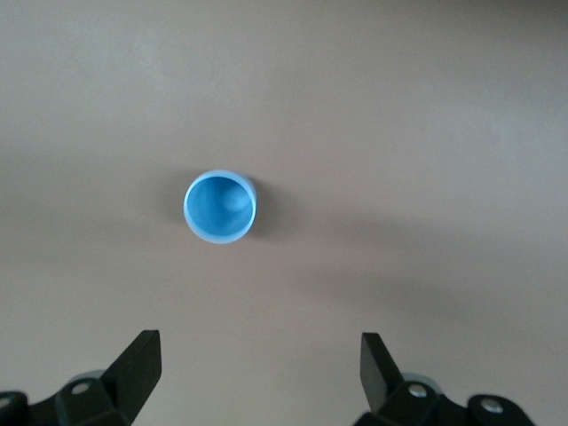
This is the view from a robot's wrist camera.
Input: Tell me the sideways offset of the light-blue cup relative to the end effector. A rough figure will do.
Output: Just about 8 centimeters to the left.
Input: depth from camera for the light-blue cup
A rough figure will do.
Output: Estimated at 48 centimeters.
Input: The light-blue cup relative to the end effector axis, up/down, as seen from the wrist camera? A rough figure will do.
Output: 4 centimeters up in the tool frame.
